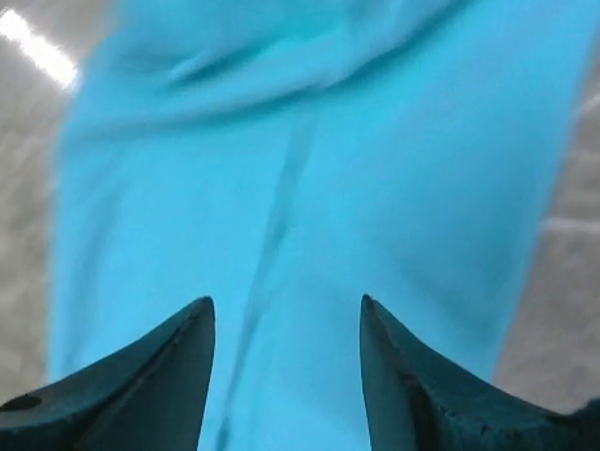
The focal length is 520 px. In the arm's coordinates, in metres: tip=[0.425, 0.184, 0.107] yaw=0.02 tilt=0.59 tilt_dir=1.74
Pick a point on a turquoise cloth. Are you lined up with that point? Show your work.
Turquoise cloth: pixel (323, 120)
Where the gripper would land: (312, 231)
Offset right in the image ≈ 0.005 m
Offset up in the image ≈ 0.049 m
Image right, in the arm's axes = (cos(yaw), sin(yaw)) = (cos(0.02), sin(0.02)) = (1.000, 0.020)
Image up, in the arm's axes = (-sin(yaw), cos(yaw)) = (-0.020, 1.000)
Move = offset right * image right + offset up * image up = 0.005 * (1.000, 0.020) + 0.049 * (-0.020, 1.000) = (0.004, 0.049) m
Goal = tip + move = (0.425, 0.184) + (0.004, 0.049) = (0.429, 0.233) m
Distance to move = sqrt(0.004^2 + 0.049^2) = 0.049 m
Lined up (within 0.02 m)? 0.049 >= 0.02, so no
